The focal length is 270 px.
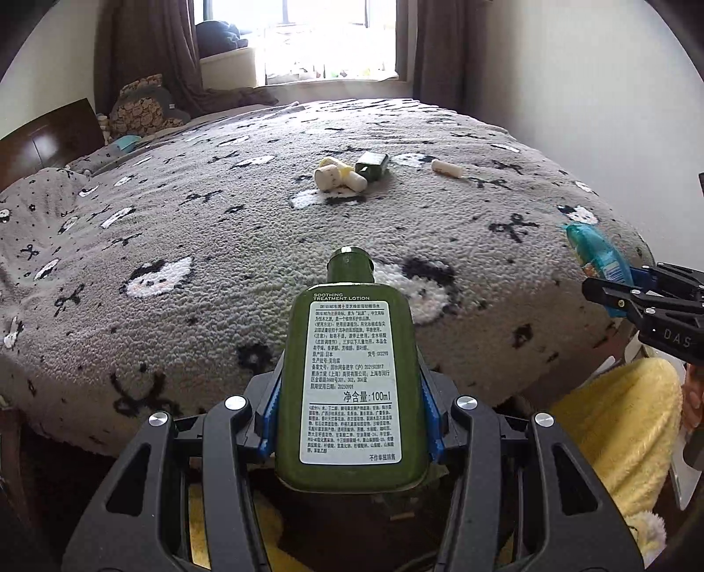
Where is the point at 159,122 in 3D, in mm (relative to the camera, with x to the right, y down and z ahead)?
(-1179, -980, 1109)

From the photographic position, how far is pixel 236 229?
0.296 metres

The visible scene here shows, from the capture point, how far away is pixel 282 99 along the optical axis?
1.416 m

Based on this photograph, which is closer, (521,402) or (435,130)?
(521,402)

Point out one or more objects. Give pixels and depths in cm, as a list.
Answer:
- white stick (447,168): 40.0 cm
- grey blanket (220,247): 27.3 cm
- dark green box (372,165): 37.6 cm
- dark green lotion bottle (350,379): 8.3 cm

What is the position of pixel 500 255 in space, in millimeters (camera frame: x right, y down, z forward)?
(154, -29, 252)

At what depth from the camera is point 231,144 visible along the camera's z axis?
607mm

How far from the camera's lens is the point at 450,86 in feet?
4.540

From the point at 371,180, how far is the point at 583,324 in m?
0.368

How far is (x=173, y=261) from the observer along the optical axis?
0.850 ft

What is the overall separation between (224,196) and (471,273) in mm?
361

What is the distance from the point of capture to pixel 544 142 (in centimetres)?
111.4

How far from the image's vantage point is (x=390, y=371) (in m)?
0.084

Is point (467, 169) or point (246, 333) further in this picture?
point (467, 169)

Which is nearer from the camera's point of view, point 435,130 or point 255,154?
point 255,154

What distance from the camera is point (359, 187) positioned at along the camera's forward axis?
1.175ft

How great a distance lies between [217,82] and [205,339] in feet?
6.009

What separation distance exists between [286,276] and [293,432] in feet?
0.579
